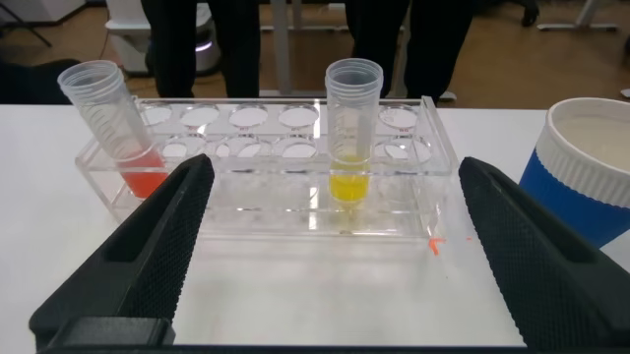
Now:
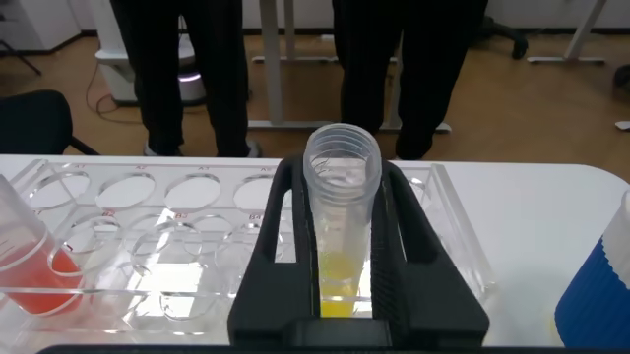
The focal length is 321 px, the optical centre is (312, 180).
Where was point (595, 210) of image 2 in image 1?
hidden
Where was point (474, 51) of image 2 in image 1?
[483, 19]
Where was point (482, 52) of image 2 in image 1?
[492, 20]
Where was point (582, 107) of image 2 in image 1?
[589, 75]
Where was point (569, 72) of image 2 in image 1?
[579, 39]
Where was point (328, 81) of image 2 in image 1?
[335, 50]
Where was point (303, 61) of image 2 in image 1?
[310, 30]
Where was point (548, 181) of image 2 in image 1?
[522, 123]
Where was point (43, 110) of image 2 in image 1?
hidden
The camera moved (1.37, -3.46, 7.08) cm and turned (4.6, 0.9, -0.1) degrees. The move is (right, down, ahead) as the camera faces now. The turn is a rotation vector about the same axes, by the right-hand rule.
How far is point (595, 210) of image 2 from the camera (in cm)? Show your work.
In image 1: hidden, so can't triangulate
Estimated depth ≈ 24.7 cm
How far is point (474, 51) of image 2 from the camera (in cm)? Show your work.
In image 1: (483, 19)
Lens distortion: small
Without the rotation = (483, 19) rotated by (-4.6, -0.9, 0.1) degrees = (471, 51)
Parallax in x = 471 - 474 = -3 px, too small to triangulate
Estimated depth ≈ 250.2 cm
